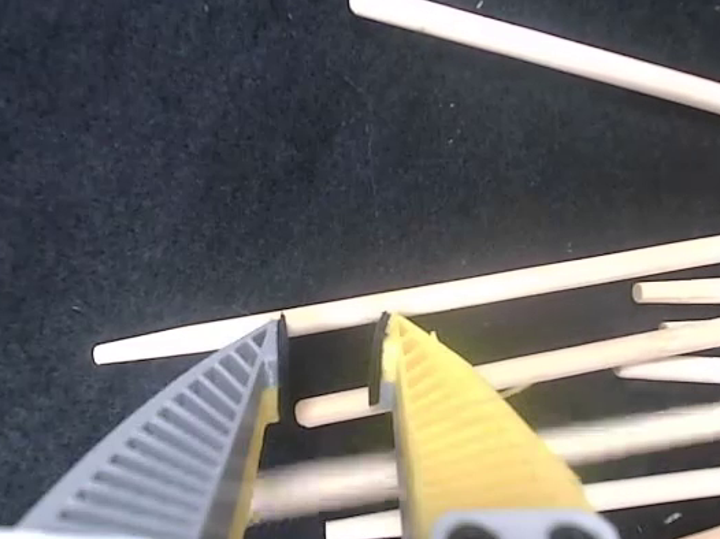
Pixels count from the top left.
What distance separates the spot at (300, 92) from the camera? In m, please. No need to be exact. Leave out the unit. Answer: 0.13
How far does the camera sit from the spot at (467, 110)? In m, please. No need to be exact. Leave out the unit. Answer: 0.13
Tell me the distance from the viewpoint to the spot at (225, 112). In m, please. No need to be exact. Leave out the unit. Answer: 0.13
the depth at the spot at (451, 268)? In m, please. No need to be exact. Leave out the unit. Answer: 0.13
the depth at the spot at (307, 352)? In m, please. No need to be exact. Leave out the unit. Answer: 0.13
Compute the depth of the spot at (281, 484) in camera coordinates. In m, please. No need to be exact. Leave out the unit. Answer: 0.14
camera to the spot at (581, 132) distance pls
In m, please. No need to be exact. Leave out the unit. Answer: 0.13
